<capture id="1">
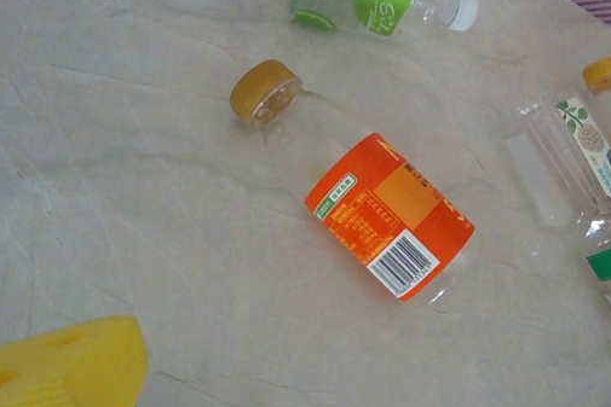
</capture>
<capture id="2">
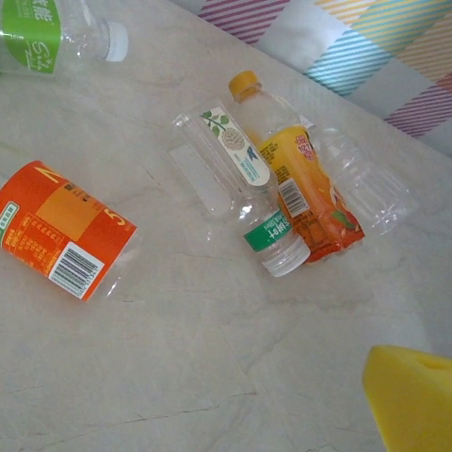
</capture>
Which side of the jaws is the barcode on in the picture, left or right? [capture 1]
right
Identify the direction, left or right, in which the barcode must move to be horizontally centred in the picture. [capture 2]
right
